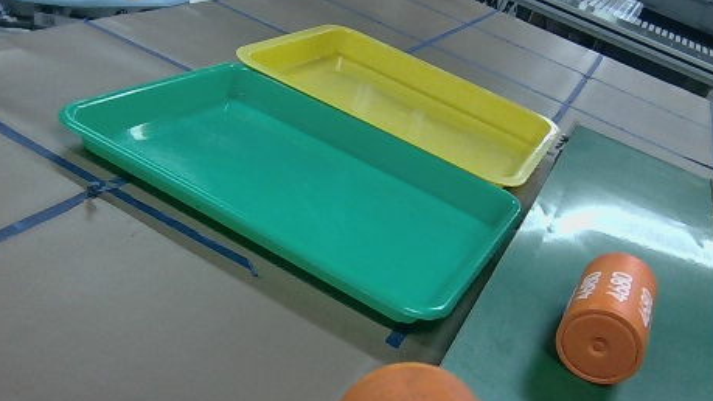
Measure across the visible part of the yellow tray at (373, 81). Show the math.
Actual size ≈ 33.4 cm
Opposite edges: (280, 37), (540, 160)
Size in the image = √((540 - 280)² + (160 - 37)²) = 288 px
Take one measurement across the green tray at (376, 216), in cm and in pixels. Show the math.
Actual size ≈ 32.6 cm
Opposite edges: (121, 92), (477, 270)
Size in the image = √((477 - 121)² + (270 - 92)²) = 398 px
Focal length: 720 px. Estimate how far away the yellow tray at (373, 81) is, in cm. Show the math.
Depth = focal length × actual size / size in the image = 720 × 33.4 / 288 = 83.5 cm
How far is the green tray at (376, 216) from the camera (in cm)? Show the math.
Depth = focal length × actual size / size in the image = 720 × 32.6 / 398 = 59.0 cm
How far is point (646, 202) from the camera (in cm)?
62.5
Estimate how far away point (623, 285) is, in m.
0.40
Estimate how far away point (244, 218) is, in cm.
49.4
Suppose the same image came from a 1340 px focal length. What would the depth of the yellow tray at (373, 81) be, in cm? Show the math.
Depth = focal length × actual size / size in the image = 1340 × 33.4 / 288 = 155.4 cm
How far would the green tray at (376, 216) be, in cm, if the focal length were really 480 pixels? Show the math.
Depth = focal length × actual size / size in the image = 480 × 32.6 / 398 = 39.3 cm
